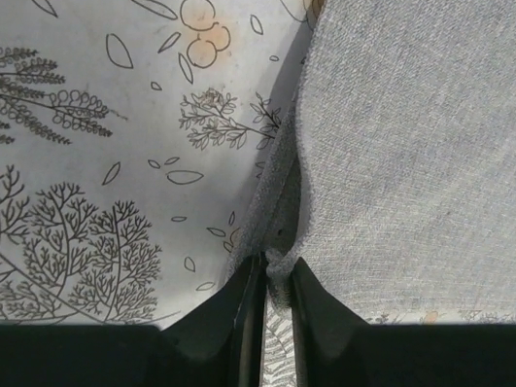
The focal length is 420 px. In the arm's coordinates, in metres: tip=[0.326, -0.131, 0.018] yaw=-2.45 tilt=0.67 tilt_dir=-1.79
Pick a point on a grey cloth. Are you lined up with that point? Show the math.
Grey cloth: pixel (487, 137)
Going straight down, the gripper lands at: (275, 260)
Gap right in the image ~ 0.118 m
Gap up in the image ~ 0.024 m
Image right, in the arm's axes = (cos(yaw), sin(yaw)) = (cos(-2.45), sin(-2.45)) = (-0.770, -0.638)
Image up, in the arm's axes = (-sin(yaw), cos(yaw)) = (0.638, -0.770)
Move = gap right * image right + gap up * image up = 0.118 * (-0.770, -0.638) + 0.024 * (0.638, -0.770) = (-0.076, -0.094) m
Target = tip + move = (0.326, -0.131) + (-0.076, -0.094) = (0.250, -0.225) m
Distance to move = sqrt((-0.076)**2 + (-0.094)**2) = 0.121 m
Lined up (within 0.02 m)? 0.121 >= 0.02, so no
